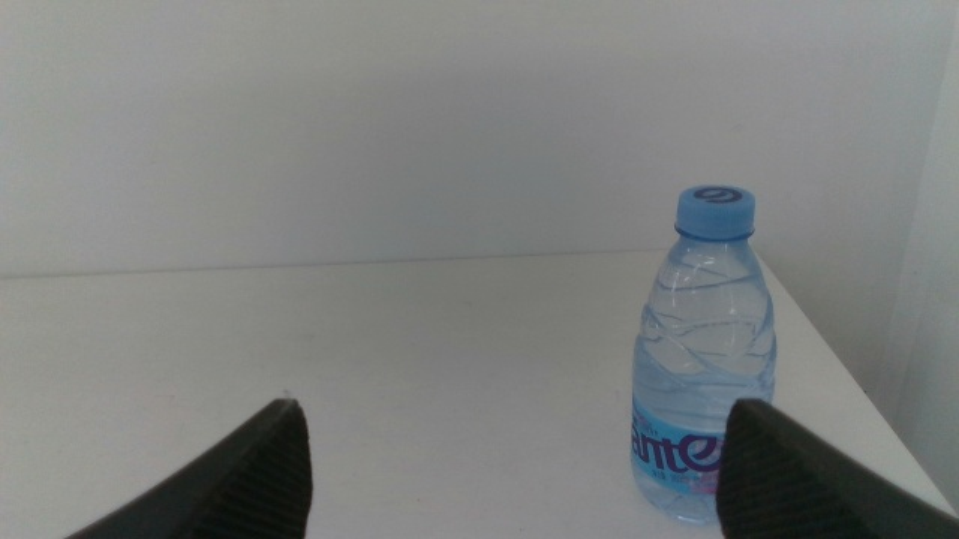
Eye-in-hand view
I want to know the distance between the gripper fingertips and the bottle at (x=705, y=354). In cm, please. 19.5 cm.
